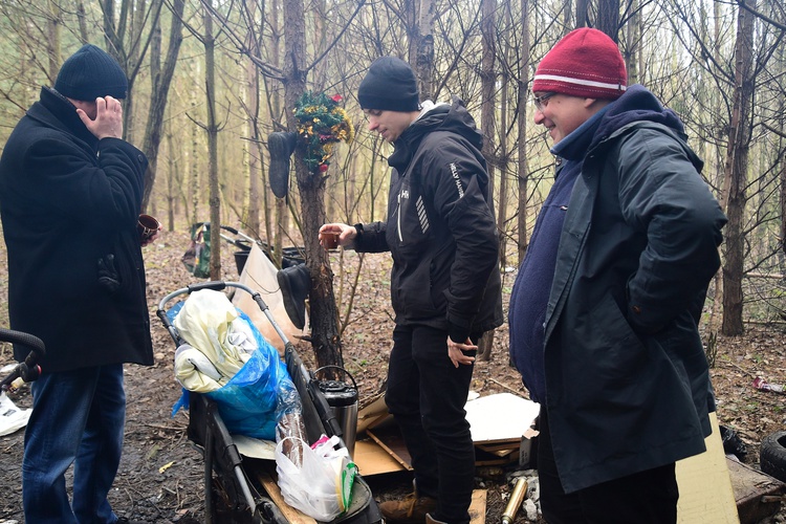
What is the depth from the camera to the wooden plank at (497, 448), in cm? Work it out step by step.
Edges: (474, 445), (520, 441)
Actual size parallel to the image plane ≈ 29.1 cm
Size in the image = sqrt((520 - 474)^2 + (445 - 441)^2) = 46 px
Focal length ≈ 590 px
Distance from the camera = focal length * actual size / size in the image = 590 * 29.1 / 46 = 373.2 cm
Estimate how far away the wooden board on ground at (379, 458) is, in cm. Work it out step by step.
Edges: (357, 440), (395, 472)
Actual size parallel to the image plane ≈ 31.1 cm
Size in the image = sqrt((395 - 357)^2 + (472 - 440)^2) = 50 px
Distance from the camera = focal length * actual size / size in the image = 590 * 31.1 / 50 = 367.0 cm
